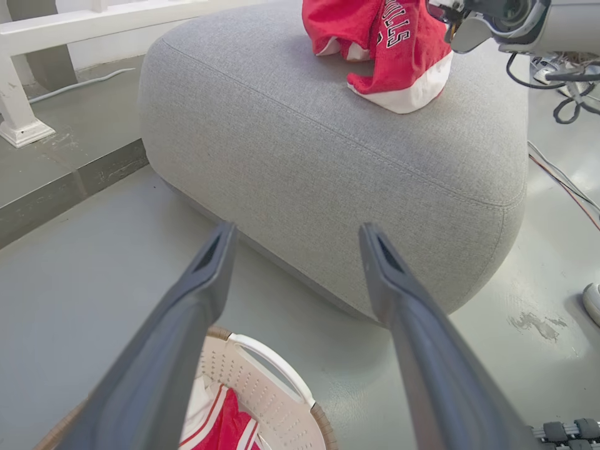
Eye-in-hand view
**Can you tell me which is farther away, pixel (269, 423) or pixel (537, 190)?**
Pixel (537, 190) lies farther out.

**Camera-to-pixel (59, 382) range?**
Around 14.7 in.

**What's farther from the viewpoint: pixel (338, 67) or pixel (7, 175)?**
Pixel (7, 175) is the more distant one.

